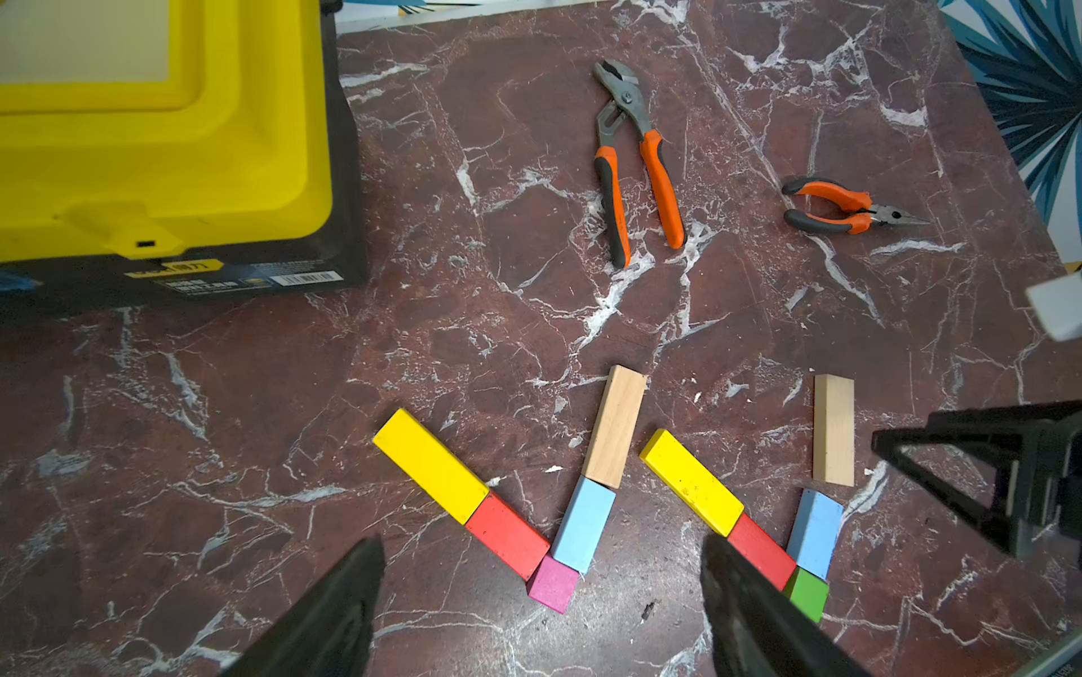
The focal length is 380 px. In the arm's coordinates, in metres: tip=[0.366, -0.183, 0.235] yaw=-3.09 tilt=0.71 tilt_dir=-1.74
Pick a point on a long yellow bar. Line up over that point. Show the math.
Long yellow bar: at (666, 457)
Where the gripper would land: (490, 466)
Error right in the picture ≈ 0.143 m
Error up in the picture ≈ 0.006 m
Picture right, in the arm's axes = (cos(yaw), sin(yaw)) = (cos(-3.09), sin(-3.09)) = (-0.999, -0.052)
Picture up, in the arm's axes = (-sin(yaw), cos(yaw)) = (0.052, -0.999)
Move = error right * picture right + error up * picture up = 0.143 * (-0.999, -0.052) + 0.006 * (0.052, -0.999) = (-0.143, -0.013) m
New position = tip + move = (0.366, -0.183) + (-0.143, -0.013) = (0.223, -0.196) m
Distance to move = sqrt((-0.143)^2 + (-0.013)^2) = 0.144 m
Lined up before moving (within 0.02 m)? 0.144 >= 0.02, so no
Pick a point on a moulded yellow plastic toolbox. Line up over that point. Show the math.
Moulded yellow plastic toolbox: at (178, 181)
Where the gripper would land: (490, 466)
Error right in the picture ≈ -0.134 m
Error up in the picture ≈ 0.118 m
Picture right, in the arm's axes = (cos(yaw), sin(yaw)) = (cos(-3.09), sin(-3.09)) = (-0.999, -0.052)
Picture up, in the arm's axes = (-sin(yaw), cos(yaw)) = (0.052, -0.999)
Move = error right * picture right + error up * picture up = -0.134 * (-0.999, -0.052) + 0.118 * (0.052, -0.999) = (0.140, -0.111) m
New position = tip + move = (0.366, -0.183) + (0.140, -0.111) = (0.506, -0.294) m
Distance to move = sqrt(0.140^2 + (-0.111)^2) = 0.179 m
Lined up before moving (within 0.02 m)? 0.179 >= 0.02, so no
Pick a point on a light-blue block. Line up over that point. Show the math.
Light-blue block: at (592, 499)
Where the gripper would land: (490, 466)
Error right in the picture ≈ 0.079 m
Error up in the picture ≈ -0.023 m
Picture right, in the arm's axes = (cos(yaw), sin(yaw)) = (cos(-3.09), sin(-3.09)) = (-0.999, -0.052)
Picture up, in the arm's axes = (-sin(yaw), cos(yaw)) = (0.052, -0.999)
Move = error right * picture right + error up * picture up = 0.079 * (-0.999, -0.052) + (-0.023) * (0.052, -0.999) = (-0.080, 0.019) m
New position = tip + move = (0.366, -0.183) + (-0.080, 0.019) = (0.286, -0.164) m
Distance to move = sqrt((-0.080)^2 + 0.019^2) = 0.082 m
Lined up before moving (within 0.02 m)? 0.082 >= 0.02, so no
